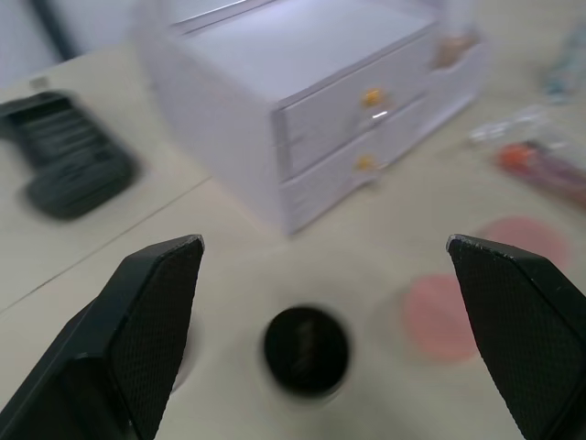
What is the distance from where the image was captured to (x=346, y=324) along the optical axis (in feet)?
0.803

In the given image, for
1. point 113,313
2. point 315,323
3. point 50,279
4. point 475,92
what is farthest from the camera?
point 475,92

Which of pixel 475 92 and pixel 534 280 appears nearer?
pixel 534 280

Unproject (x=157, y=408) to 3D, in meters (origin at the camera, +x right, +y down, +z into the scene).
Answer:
(-0.027, 0.038, 0.071)

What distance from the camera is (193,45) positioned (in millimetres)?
272

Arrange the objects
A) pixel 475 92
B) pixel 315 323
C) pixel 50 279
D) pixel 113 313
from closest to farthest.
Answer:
pixel 113 313 → pixel 315 323 → pixel 50 279 → pixel 475 92

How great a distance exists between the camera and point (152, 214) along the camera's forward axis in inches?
12.61

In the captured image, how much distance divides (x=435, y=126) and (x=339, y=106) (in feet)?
0.545

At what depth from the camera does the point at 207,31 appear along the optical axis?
283 mm

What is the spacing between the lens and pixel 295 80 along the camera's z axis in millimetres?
231

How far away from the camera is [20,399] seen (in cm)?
5.1

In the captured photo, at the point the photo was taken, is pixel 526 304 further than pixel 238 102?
No

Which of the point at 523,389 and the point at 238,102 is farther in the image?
the point at 238,102

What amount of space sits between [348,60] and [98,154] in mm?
245

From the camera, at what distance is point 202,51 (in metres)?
0.266

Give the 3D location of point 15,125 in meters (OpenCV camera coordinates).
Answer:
(-0.289, -0.095, 0.372)

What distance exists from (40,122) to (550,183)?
0.495m

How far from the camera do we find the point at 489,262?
82 mm

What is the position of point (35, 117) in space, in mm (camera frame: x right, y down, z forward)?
(-274, -104, 379)

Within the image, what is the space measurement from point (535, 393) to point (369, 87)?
215 mm

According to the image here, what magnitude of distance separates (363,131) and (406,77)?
2.07 inches

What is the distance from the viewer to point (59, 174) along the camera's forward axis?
0.320 m
